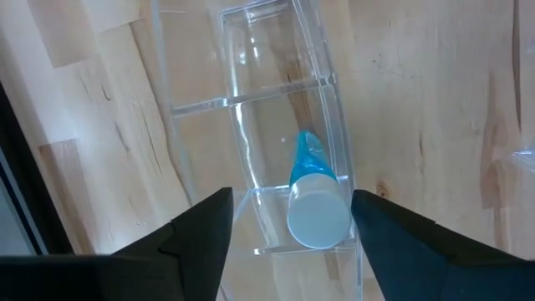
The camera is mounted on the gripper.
Q: Which way, and how far, should the hand shift sideways to be centered on the white cap?
A: 0.8 centimetres to the right.
